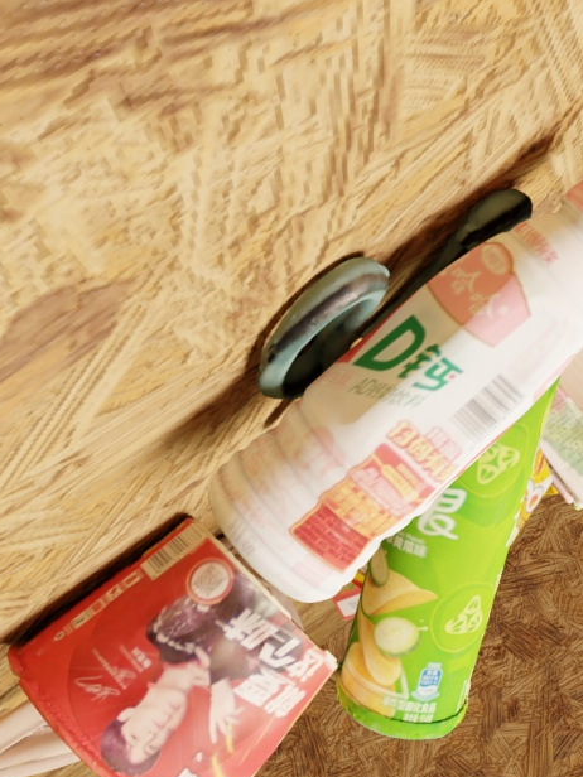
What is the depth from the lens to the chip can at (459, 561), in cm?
58.2
